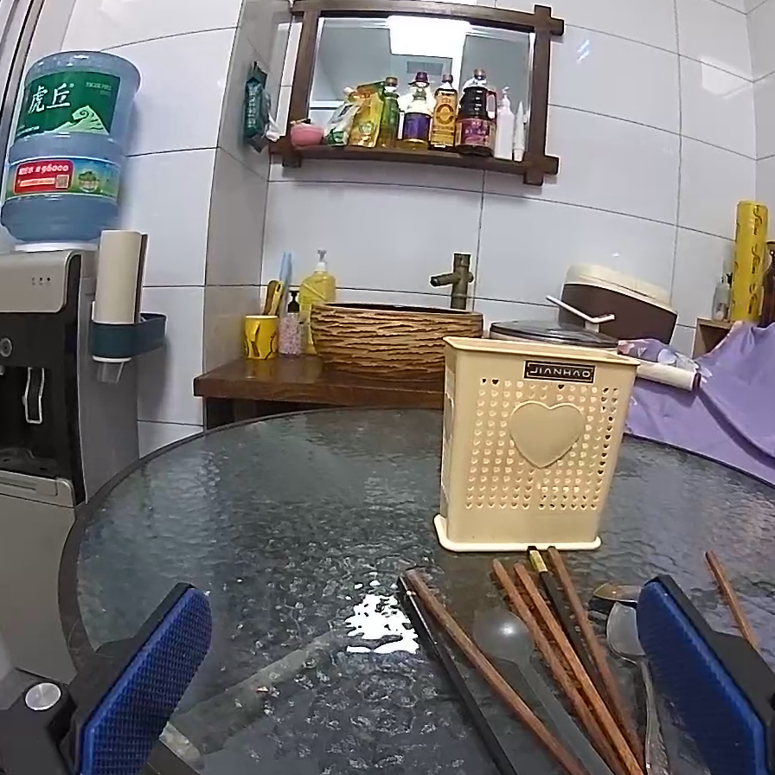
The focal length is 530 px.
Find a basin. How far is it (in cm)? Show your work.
Pixel: (397, 338)
Endpoints: (393, 378), (397, 308)
Size in the image = √((397 - 393)² + (378 - 308)²) = 70 px
Real size ≈ 14.1 cm
Depth = focal length × real size / size in the image = 530 × 14.1 / 70 = 106.8 cm
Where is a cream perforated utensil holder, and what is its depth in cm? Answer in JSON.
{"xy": [533, 446], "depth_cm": 38.3}
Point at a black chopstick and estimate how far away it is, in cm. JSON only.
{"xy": [496, 749], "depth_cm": 21.0}
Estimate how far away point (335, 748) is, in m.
0.206
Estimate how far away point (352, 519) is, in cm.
44.7
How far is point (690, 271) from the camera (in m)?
1.418
